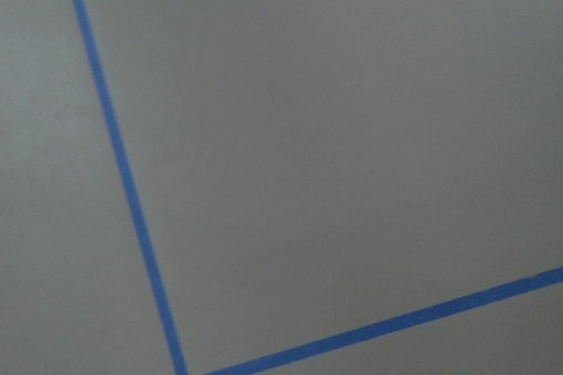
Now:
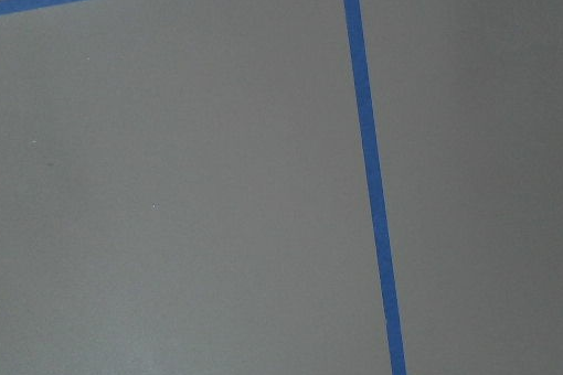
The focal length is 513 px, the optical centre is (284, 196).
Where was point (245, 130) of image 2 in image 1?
out of view
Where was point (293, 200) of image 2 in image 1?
out of view
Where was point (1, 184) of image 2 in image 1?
out of view
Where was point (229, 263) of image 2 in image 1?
out of view
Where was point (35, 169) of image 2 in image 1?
out of view
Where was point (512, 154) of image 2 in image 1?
out of view
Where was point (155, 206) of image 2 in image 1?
out of view
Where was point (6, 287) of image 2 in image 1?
out of view
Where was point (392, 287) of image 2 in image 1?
out of view
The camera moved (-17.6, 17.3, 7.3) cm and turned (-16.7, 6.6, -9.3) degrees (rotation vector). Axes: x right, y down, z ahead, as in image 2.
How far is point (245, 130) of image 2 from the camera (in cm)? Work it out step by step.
Same point in image 1: out of view, so can't triangulate
Depth ≈ 34.9 cm
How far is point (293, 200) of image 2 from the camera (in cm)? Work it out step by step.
Same point in image 1: out of view, so can't triangulate
Depth ≈ 35.3 cm
